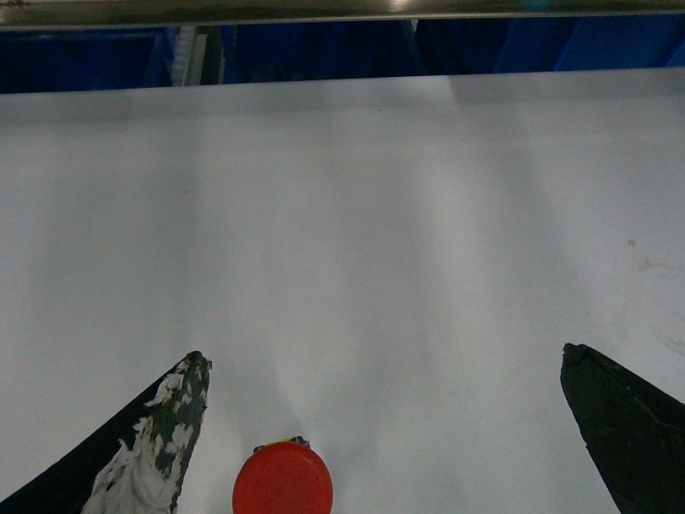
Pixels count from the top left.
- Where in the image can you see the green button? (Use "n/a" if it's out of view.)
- n/a
